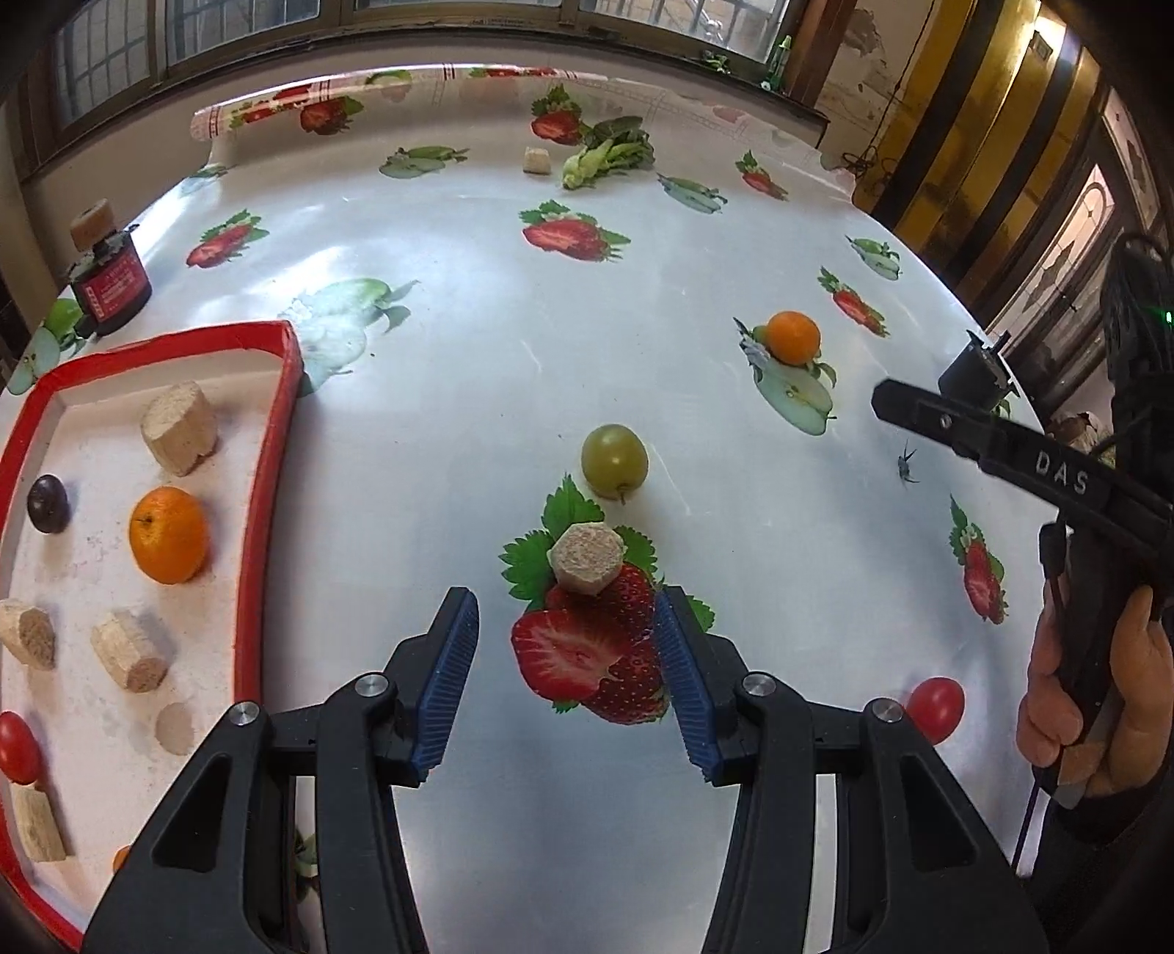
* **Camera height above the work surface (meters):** 0.154
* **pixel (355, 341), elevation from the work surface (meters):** 0.000
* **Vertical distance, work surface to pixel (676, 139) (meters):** 0.024
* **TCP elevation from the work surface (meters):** 0.026
